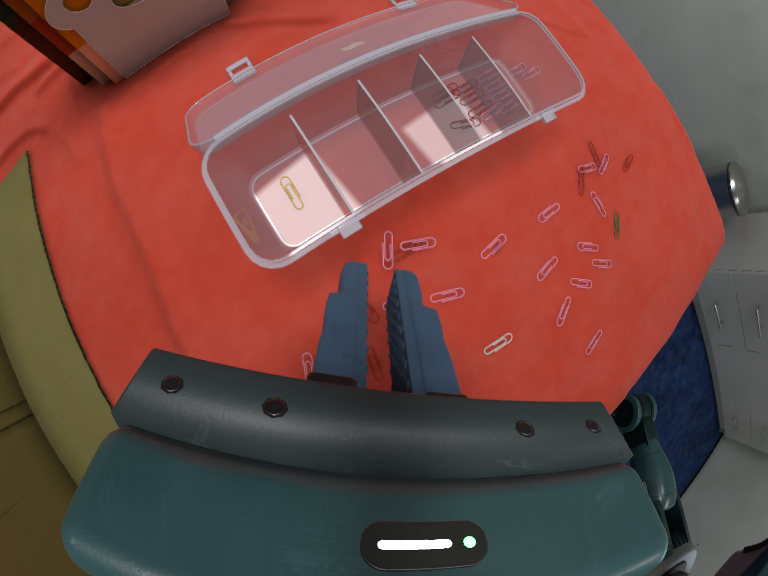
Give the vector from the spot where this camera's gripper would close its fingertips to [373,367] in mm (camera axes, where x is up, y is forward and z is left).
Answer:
(-60, 93, 5)

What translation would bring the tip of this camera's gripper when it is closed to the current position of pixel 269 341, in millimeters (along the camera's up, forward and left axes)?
(-40, 81, 80)

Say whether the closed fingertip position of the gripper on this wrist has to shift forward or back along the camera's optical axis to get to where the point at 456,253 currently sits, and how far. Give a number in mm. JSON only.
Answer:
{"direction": "forward", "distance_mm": 98}

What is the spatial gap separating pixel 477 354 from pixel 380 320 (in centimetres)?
8.3

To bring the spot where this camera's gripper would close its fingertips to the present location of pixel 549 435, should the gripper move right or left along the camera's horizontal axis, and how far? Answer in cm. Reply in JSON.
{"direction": "right", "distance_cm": 3.9}

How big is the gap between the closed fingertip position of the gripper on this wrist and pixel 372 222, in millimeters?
99

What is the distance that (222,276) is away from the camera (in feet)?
0.738

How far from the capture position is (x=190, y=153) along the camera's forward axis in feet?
0.711

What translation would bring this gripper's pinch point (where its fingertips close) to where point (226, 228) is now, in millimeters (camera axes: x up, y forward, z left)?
(42, 72, 111)

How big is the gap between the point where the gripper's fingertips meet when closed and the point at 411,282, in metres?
0.020

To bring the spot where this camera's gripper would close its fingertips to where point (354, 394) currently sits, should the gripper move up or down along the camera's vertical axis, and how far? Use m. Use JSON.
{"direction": "down", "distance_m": 0.022}

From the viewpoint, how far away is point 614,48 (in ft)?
0.882

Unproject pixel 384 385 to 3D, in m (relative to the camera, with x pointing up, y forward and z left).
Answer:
(-0.074, 0.249, 0.000)

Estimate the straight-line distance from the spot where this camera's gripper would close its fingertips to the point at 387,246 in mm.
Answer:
95

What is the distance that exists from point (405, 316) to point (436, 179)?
0.162 meters

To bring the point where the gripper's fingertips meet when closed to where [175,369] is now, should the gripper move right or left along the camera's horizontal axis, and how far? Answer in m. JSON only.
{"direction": "left", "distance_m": 0.038}

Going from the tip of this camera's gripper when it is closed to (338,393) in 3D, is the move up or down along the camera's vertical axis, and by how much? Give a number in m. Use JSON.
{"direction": "down", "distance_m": 0.022}

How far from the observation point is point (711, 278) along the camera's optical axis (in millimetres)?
1021

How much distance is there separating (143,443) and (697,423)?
8.180ft

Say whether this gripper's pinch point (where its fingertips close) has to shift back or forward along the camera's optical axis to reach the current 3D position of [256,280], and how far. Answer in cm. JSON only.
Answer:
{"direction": "forward", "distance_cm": 7.8}
